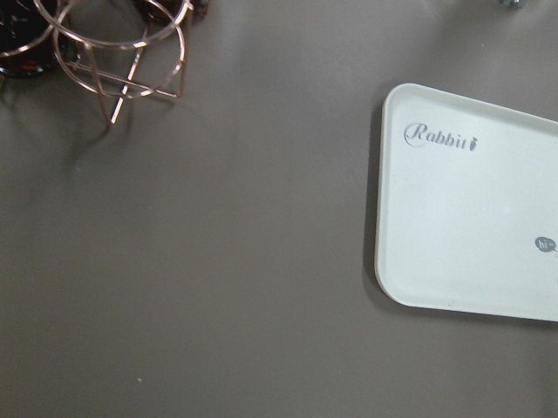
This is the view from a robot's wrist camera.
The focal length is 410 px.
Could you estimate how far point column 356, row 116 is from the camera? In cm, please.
39.6 centimeters or so.
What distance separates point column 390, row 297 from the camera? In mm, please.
364 millimeters, roughly.
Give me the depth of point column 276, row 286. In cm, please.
Its depth is about 34.0 centimeters.
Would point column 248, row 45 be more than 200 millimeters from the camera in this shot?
yes
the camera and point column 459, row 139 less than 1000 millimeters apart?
yes
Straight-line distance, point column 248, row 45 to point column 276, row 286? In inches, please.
roughly 8.8 inches
